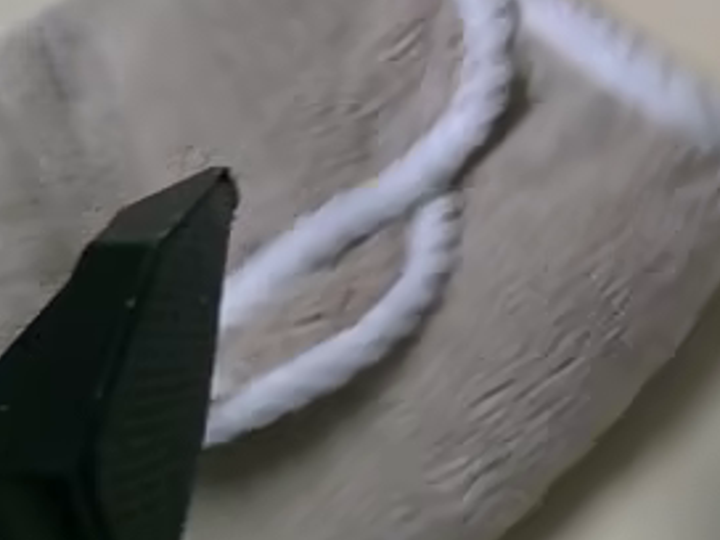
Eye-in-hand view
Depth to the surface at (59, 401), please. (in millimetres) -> around 91 millimeters
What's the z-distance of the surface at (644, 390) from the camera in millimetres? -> around 216 millimeters
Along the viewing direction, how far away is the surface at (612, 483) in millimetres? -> around 215 millimeters
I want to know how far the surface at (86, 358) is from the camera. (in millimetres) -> around 95 millimeters
